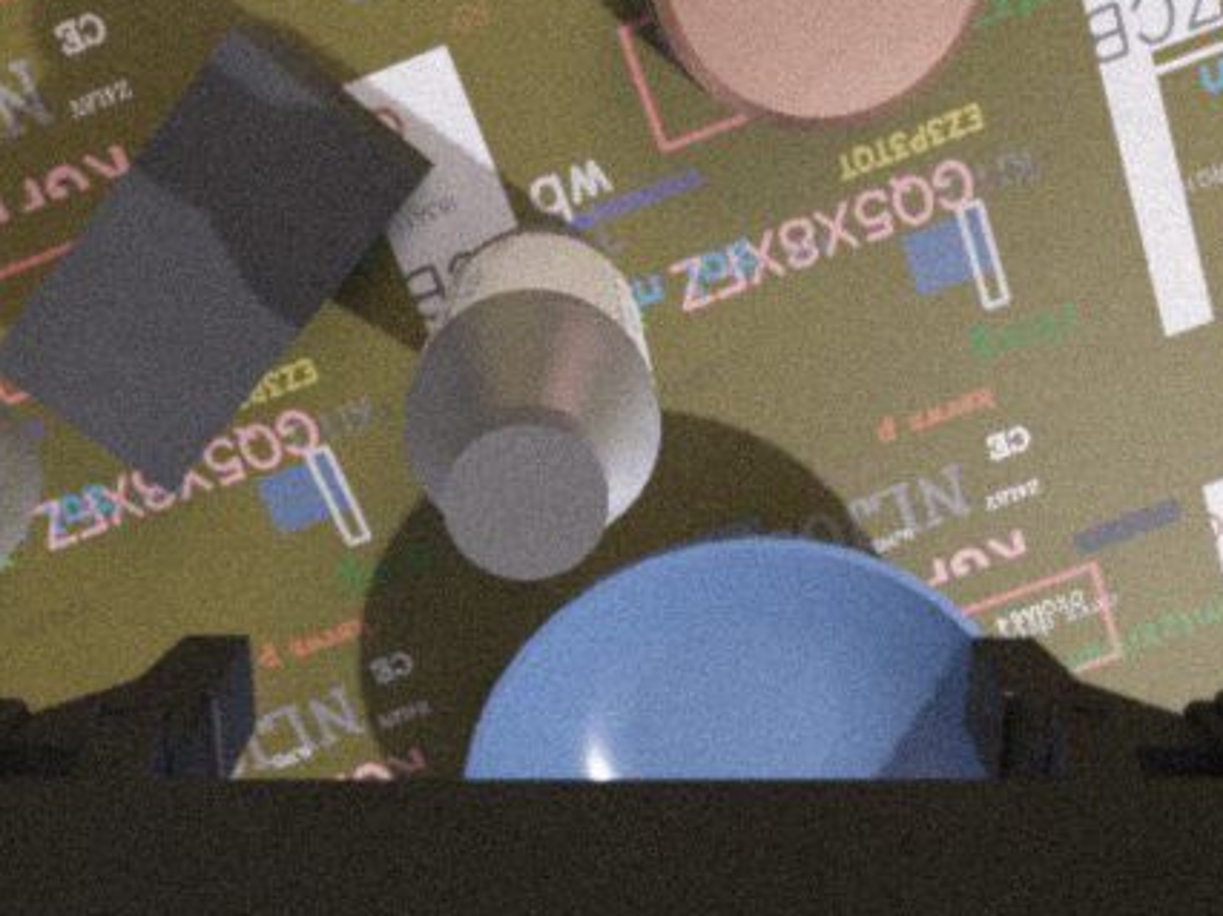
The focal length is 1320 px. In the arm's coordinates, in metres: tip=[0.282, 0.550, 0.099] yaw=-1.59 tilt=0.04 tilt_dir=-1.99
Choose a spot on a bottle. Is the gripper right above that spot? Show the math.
Bottle: pixel (532, 403)
Going straight down, the gripper lands at: (593, 412)
Offset right in the picture ≈ -0.011 m
Offset up in the picture ≈ 0.004 m
Picture right, in the arm's axes = (cos(yaw), sin(yaw)) = (cos(-1.59), sin(-1.59)) = (-0.019, -1.000)
Picture up, in the arm's axes = (-sin(yaw), cos(yaw)) = (1.000, -0.019)
Move = offset right × picture right + offset up × picture up = -0.011 × (-0.019, -1.000) + 0.004 × (1.000, -0.019) = (0.004, 0.011) m
Goal = tip + move = (0.282, 0.550) + (0.004, 0.011) = (0.286, 0.561) m
Distance to move = √(0.004² + 0.011²) = 0.012 m
Lined up (within 0.02 m)? 0.012 < 0.02, so yes
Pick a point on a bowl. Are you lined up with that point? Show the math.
Bowl: pixel (739, 673)
Going straight down, the gripper lands at: (593, 412)
Offset right in the picture ≈ 0.048 m
Offset up in the picture ≈ -0.121 m
Picture right, in the arm's axes = (cos(yaw), sin(yaw)) = (cos(-1.59), sin(-1.59)) = (-0.019, -1.000)
Picture up, in the arm's axes = (-sin(yaw), cos(yaw)) = (1.000, -0.019)
Move = offset right × picture right + offset up × picture up = 0.048 × (-0.019, -1.000) + (-0.121) × (1.000, -0.019) = (-0.122, -0.046) m
Goal = tip + move = (0.282, 0.550) + (-0.122, -0.046) = (0.160, 0.504) m
Distance to move = √((-0.122)² + (-0.046)²) = 0.130 m
Lined up (within 0.02 m)? 0.130 ≥ 0.02, so no
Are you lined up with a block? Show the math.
Block: pixel (211, 256)
Going straight down, the gripper lands at: (593, 412)
Offset right in the picture ≈ -0.093 m
Offset up in the picture ≈ 0.014 m
Picture right, in the arm's axes = (cos(yaw), sin(yaw)) = (cos(-1.59), sin(-1.59)) = (-0.019, -1.000)
Picture up, in the arm's axes = (-sin(yaw), cos(yaw)) = (1.000, -0.019)
Move = offset right × picture right + offset up × picture up = -0.093 × (-0.019, -1.000) + 0.014 × (1.000, -0.019) = (0.016, 0.093) m
Goal = tip + move = (0.282, 0.550) + (0.016, 0.093) = (0.298, 0.643) m
Distance to move = √(0.016² + 0.093²) = 0.094 m
Lined up (within 0.02 m)? 0.094 ≥ 0.02, so no
